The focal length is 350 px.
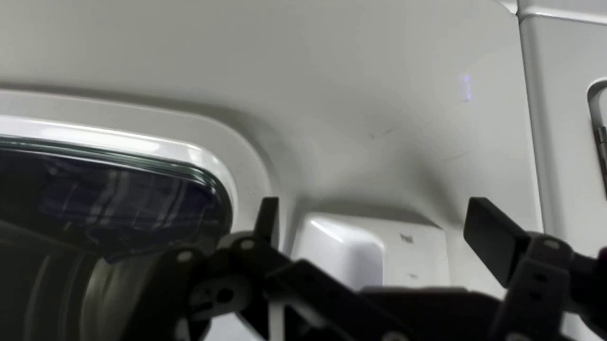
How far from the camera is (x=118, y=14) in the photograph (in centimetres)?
29.5

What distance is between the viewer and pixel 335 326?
2.93 inches

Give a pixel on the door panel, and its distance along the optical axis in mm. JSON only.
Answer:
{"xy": [356, 94], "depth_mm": 274}

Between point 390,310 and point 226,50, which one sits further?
point 226,50

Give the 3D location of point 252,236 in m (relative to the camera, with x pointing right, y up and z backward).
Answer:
(-0.019, -0.022, -0.120)

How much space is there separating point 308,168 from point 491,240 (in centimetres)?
13.6

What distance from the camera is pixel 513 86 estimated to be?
0.289 meters

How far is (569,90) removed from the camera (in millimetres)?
288

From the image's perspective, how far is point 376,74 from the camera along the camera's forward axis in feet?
0.921

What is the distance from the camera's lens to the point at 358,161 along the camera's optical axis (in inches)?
10.07

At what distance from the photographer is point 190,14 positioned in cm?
29.6

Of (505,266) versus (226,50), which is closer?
(505,266)

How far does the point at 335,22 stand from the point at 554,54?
0.191 metres

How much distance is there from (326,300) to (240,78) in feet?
0.738

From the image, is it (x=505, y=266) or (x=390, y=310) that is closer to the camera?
(x=390, y=310)

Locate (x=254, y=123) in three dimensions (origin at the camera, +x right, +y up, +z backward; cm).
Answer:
(-3.9, 3.6, -26.0)

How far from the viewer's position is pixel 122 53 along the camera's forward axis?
0.917ft

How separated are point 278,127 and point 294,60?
62mm

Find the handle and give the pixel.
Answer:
[342,251]
